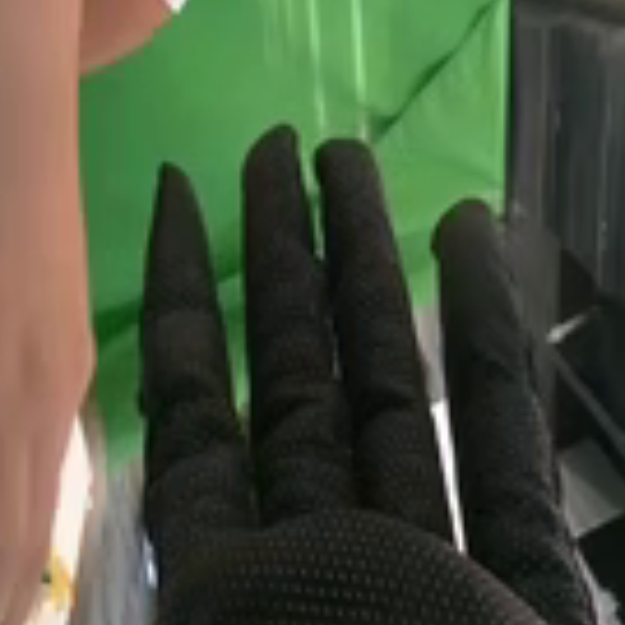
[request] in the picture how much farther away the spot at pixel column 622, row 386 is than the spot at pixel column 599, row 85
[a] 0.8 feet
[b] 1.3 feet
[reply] b
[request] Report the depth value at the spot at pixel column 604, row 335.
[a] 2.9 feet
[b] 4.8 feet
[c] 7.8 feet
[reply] c
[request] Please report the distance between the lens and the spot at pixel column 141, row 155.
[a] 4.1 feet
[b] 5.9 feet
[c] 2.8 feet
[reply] a
